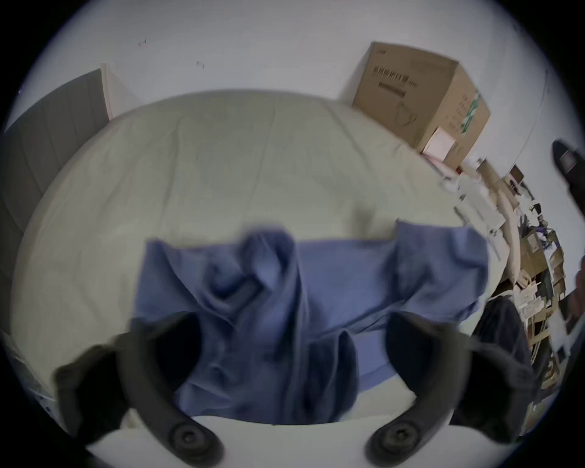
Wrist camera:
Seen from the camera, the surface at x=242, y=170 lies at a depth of 0.197 m.
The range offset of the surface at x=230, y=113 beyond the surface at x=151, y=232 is 0.179 m.
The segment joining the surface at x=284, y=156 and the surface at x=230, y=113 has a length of 0.236 m.
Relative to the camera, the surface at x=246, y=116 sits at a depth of 0.307 m.
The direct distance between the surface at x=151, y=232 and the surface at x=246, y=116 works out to 0.305 m.
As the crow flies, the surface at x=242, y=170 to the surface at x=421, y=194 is 0.266 m.
